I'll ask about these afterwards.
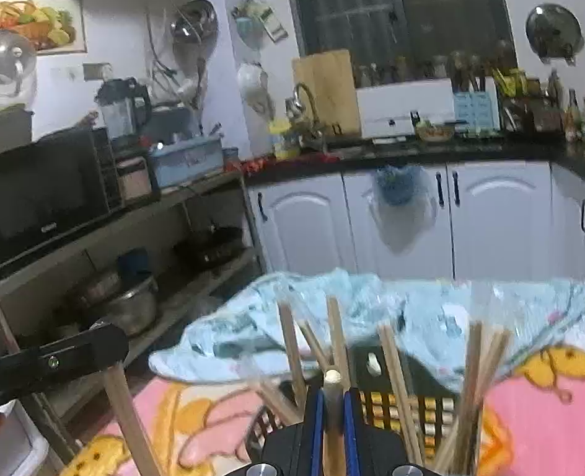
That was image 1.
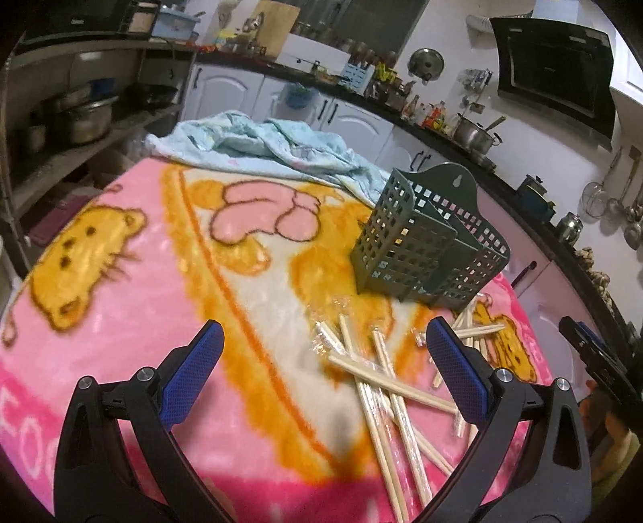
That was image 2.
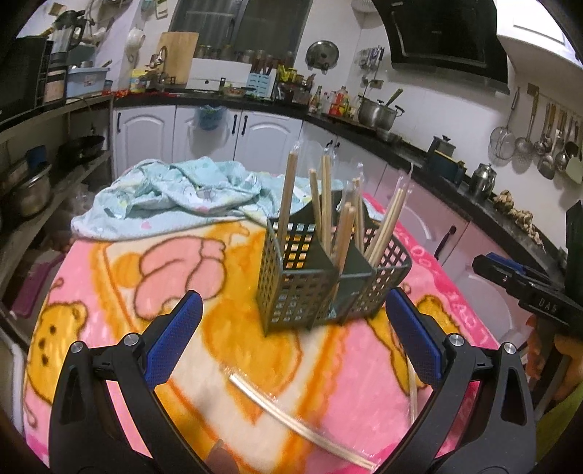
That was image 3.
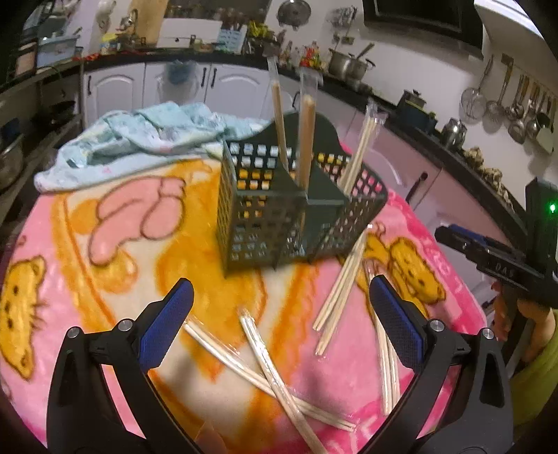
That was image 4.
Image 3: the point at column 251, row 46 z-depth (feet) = 5
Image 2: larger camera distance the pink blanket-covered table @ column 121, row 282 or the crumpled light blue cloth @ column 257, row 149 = crumpled light blue cloth
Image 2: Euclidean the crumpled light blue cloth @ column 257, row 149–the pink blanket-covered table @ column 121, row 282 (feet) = 1
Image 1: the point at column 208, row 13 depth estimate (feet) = 5
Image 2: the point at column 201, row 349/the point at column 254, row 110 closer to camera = point at column 201, row 349
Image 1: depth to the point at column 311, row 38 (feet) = 7
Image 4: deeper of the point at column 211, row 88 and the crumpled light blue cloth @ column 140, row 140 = point at column 211, row 88
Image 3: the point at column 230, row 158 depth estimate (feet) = 5
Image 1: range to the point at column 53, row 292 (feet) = 4
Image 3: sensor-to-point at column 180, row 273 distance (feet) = 1
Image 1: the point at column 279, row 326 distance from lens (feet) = 2
